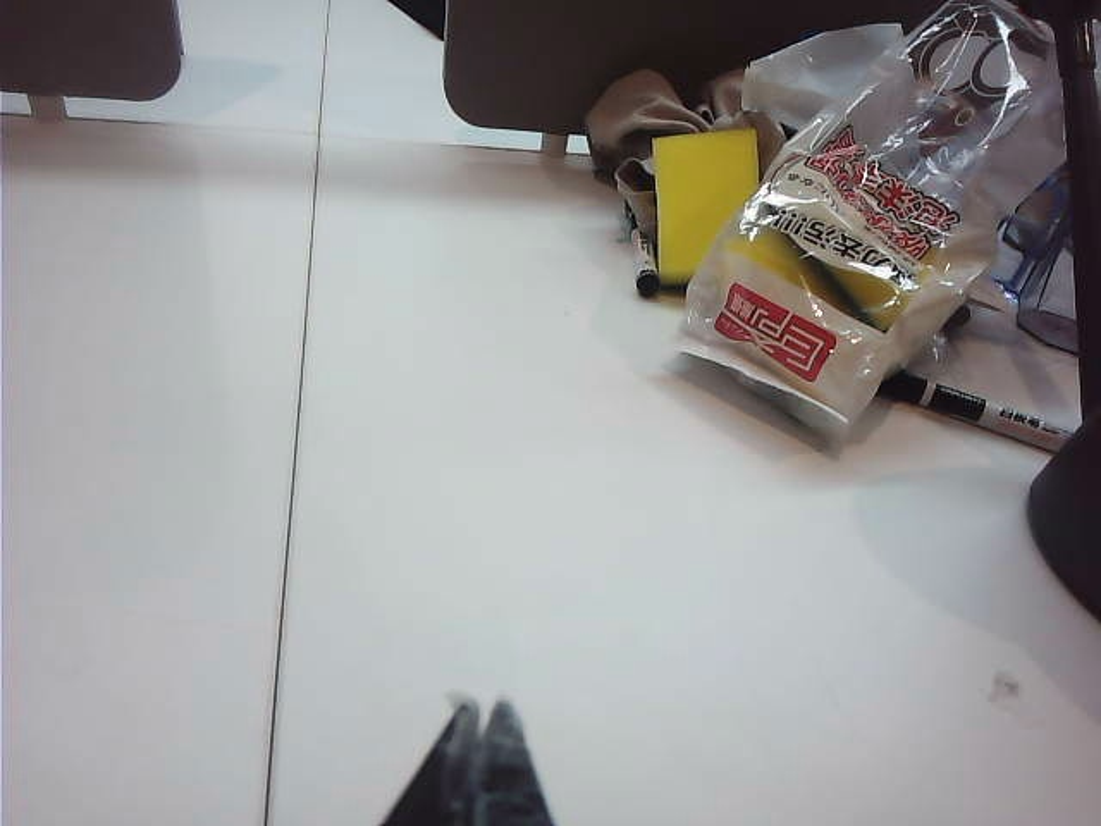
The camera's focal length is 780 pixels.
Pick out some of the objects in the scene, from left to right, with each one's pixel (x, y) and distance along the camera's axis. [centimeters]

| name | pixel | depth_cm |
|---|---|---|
| brown cloth | [639, 107] | 61.4 |
| yellow sponge | [702, 179] | 52.7 |
| clear plastic snack bag | [864, 234] | 41.8 |

